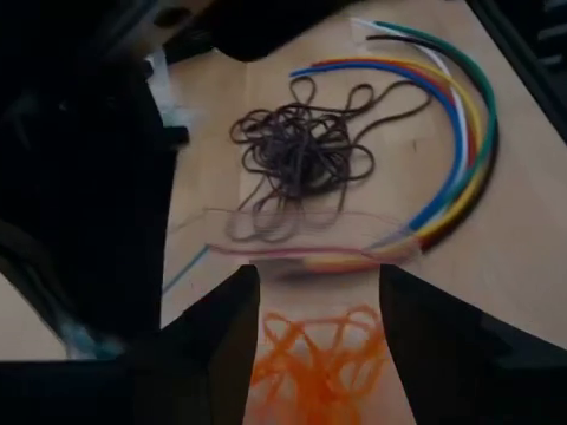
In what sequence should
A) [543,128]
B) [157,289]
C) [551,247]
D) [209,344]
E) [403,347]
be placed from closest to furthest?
[209,344]
[403,347]
[157,289]
[551,247]
[543,128]

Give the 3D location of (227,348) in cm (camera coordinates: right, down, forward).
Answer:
(-1.0, 2.5, 7.0)

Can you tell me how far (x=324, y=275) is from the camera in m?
0.264

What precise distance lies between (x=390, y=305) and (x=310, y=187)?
8.78 inches

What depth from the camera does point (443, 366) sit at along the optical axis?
0.071 m

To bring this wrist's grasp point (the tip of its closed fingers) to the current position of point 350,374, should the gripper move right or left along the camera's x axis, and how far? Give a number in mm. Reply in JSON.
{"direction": "right", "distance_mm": 27}

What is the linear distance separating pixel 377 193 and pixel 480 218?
0.241ft

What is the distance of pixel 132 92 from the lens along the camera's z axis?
0.309ft

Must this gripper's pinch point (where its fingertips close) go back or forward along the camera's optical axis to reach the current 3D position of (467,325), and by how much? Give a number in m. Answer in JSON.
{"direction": "back", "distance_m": 0.040}

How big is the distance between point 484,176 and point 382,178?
7.2 cm

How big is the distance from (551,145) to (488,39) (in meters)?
0.145

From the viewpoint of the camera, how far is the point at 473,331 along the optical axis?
6.7cm

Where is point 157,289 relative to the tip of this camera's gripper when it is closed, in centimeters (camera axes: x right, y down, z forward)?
(-4.8, 0.3, 0.3)

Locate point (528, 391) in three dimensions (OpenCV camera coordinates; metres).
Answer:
(0.033, 0.024, 0.050)

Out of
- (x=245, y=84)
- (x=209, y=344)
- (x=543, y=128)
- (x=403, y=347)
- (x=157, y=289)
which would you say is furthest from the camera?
(x=245, y=84)

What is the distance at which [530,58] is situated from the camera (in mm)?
324

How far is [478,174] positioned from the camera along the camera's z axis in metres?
0.266

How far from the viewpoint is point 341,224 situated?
0.284 metres

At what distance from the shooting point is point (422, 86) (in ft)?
1.130

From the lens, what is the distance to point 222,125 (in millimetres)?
404

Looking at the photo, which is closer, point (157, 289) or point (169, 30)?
point (169, 30)

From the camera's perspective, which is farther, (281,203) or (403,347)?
(281,203)

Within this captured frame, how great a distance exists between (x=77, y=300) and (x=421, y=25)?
42.5 cm

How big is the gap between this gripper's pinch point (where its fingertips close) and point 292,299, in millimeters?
157

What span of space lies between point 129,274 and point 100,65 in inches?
2.14

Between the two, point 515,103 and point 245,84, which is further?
point 245,84

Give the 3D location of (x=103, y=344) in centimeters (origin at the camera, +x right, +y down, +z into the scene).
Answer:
(-4.8, 3.5, 10.1)
